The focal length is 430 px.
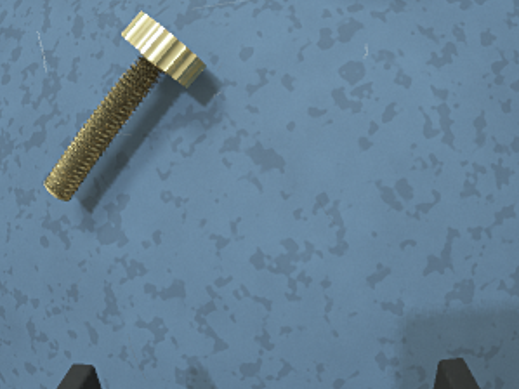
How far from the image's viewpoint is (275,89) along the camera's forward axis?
0.614 feet

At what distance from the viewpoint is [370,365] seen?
17.5 cm

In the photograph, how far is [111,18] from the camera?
0.672 ft

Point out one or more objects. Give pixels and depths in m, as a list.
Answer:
- bolt (123, 101): 0.175 m

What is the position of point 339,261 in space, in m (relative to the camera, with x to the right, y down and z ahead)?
(0.034, 0.028, 0.180)

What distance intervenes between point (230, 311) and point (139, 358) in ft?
0.180

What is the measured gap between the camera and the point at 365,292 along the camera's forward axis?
177 millimetres

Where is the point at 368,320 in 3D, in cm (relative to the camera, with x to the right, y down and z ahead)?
(4.7, 5.4, 17.6)

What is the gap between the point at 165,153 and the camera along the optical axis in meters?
0.196

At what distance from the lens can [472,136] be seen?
0.170m

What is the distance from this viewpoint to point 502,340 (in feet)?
0.537

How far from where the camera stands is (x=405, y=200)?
6.89 inches
